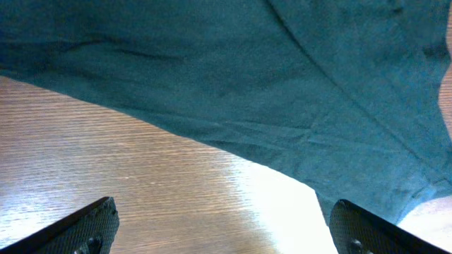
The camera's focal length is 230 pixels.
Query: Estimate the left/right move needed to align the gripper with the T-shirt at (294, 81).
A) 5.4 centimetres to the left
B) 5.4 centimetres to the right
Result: B)
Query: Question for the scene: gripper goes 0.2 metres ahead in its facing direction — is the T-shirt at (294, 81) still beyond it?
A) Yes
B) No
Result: B)
